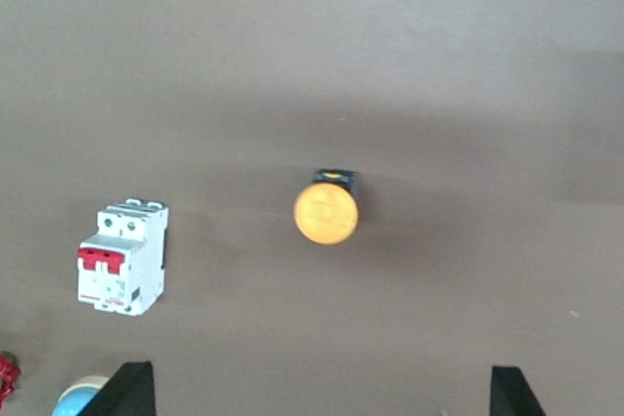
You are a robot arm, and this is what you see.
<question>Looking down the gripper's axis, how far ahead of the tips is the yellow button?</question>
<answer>approx. 8.1 inches</answer>
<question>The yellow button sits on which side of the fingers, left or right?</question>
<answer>left</answer>
